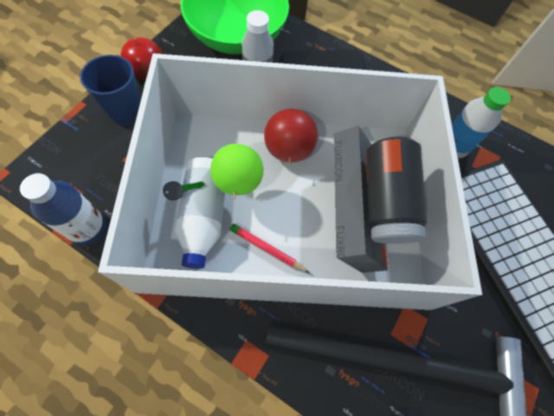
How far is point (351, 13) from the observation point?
1.593 m

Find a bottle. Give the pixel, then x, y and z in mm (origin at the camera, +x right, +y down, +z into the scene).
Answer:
(63, 209), at (-247, 2, 411)

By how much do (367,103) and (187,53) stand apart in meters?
0.340

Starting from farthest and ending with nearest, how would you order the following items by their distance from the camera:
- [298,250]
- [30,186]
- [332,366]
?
[298,250] → [332,366] → [30,186]

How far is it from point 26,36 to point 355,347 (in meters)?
1.725

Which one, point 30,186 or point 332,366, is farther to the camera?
point 332,366

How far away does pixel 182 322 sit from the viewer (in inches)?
18.13

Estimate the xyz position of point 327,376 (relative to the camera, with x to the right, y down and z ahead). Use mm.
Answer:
(63, 211, 445)

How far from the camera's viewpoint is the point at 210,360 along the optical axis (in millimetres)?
999

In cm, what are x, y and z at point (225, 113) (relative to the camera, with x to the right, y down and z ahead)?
(-8.4, -15.5, 58.0)

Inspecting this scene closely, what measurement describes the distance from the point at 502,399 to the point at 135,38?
28.02 inches

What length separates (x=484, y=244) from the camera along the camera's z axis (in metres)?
0.508

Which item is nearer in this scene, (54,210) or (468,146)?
(54,210)

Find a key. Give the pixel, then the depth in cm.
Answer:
[178,189], 45.8 cm

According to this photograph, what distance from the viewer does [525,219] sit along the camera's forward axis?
1.743 ft

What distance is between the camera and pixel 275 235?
512mm

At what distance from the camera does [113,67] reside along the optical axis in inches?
21.10

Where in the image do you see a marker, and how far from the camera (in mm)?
(267, 247), 492 mm

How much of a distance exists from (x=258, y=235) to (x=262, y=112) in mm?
204

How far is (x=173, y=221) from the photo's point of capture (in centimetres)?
51.2
